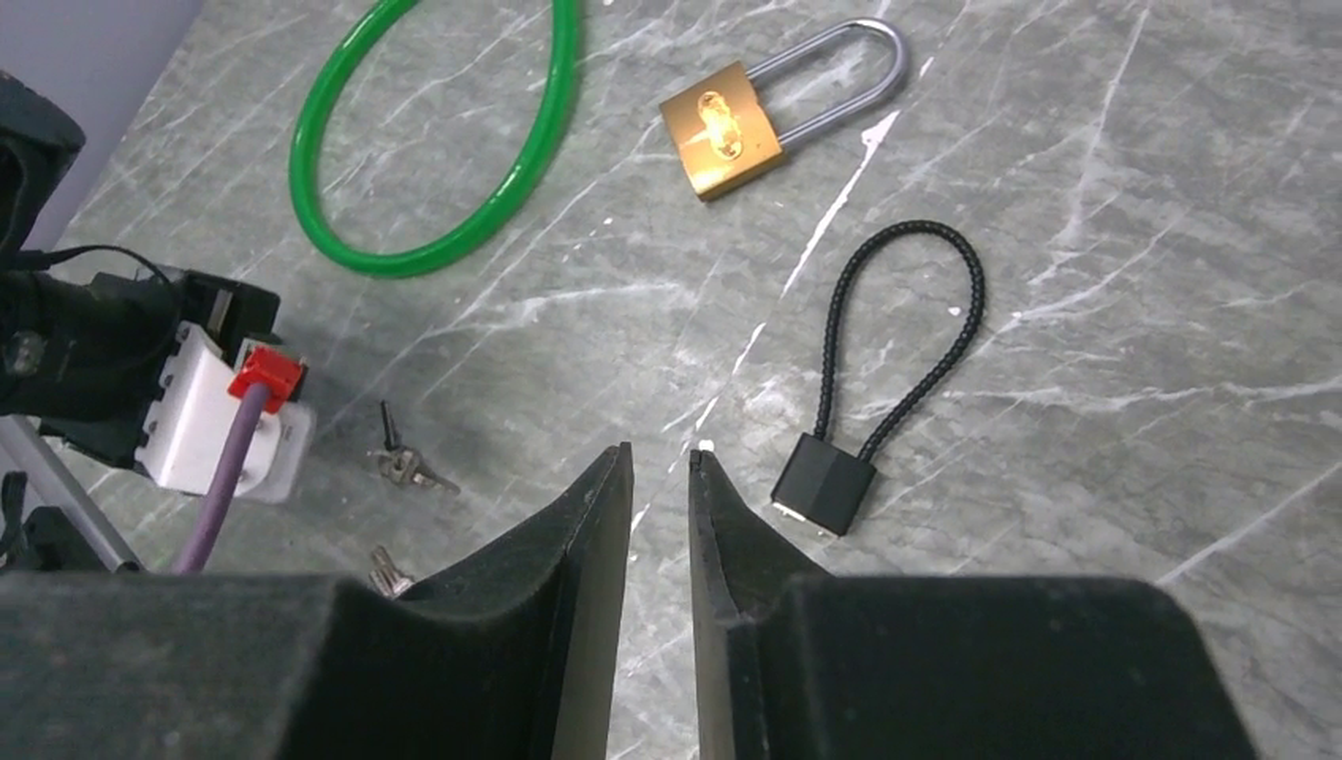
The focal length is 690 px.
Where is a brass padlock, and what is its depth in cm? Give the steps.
Location: (728, 143)
Opposite edges: (681, 154), (901, 35)
Span in pixels = √((901 − 681)² + (154 − 35)²) = 250 px
True span ≈ 11.4 cm
Distance from the camera = focal length × true span / span in pixels = 690 × 11.4 / 250 = 31.5 cm
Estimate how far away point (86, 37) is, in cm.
48.7
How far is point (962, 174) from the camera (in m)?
0.299
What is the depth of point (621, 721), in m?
0.302
